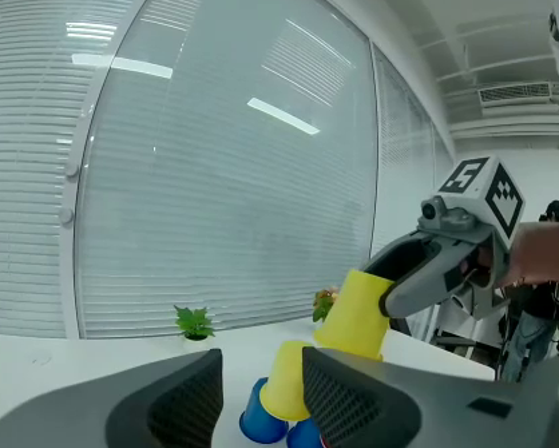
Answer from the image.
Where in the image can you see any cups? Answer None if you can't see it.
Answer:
<285, 388>
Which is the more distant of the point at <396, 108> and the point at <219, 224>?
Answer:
the point at <396, 108>
